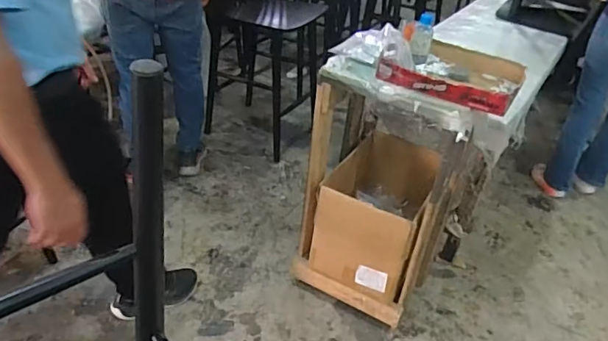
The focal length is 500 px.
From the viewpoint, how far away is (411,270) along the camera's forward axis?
158.7cm

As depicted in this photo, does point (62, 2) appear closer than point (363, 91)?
Yes

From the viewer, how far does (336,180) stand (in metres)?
1.77

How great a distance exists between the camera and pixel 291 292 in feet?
5.91

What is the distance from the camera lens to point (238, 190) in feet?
7.55

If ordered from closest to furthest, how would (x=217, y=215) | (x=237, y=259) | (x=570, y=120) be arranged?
(x=237, y=259) < (x=217, y=215) < (x=570, y=120)

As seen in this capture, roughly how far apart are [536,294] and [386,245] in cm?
77.4

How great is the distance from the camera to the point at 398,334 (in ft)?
5.57

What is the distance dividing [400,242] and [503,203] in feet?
3.65

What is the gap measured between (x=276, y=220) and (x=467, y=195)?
2.610ft

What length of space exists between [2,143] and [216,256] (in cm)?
114.5

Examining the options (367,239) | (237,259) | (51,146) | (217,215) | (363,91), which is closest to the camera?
(51,146)

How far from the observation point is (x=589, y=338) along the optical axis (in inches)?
69.67

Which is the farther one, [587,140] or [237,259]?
[587,140]

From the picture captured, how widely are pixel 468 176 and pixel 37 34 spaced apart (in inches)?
54.17

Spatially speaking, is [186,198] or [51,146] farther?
[186,198]

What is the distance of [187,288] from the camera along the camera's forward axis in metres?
1.83

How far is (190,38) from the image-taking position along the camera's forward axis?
2.06 metres

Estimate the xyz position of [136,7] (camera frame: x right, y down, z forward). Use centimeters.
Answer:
(-60.4, -58.8, 181.7)

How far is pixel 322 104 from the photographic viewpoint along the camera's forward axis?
1.43 m

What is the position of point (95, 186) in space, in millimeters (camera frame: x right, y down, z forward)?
(-498, 38, 1202)

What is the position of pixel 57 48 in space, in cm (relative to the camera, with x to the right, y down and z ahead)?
(-47.0, -23.3, 95.9)

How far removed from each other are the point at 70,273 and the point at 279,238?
1522 millimetres
